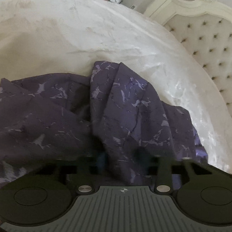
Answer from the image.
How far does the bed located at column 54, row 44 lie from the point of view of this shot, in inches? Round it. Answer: approx. 7 in
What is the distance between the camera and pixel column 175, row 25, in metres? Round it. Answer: approx. 1.01 m
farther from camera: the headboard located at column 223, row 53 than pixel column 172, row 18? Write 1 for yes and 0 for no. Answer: 0
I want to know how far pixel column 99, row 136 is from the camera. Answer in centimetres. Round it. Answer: approx. 13 cm
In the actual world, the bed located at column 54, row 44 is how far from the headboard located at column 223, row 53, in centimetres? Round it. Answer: approx. 137 cm
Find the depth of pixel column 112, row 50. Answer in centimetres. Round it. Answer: approx. 28 cm
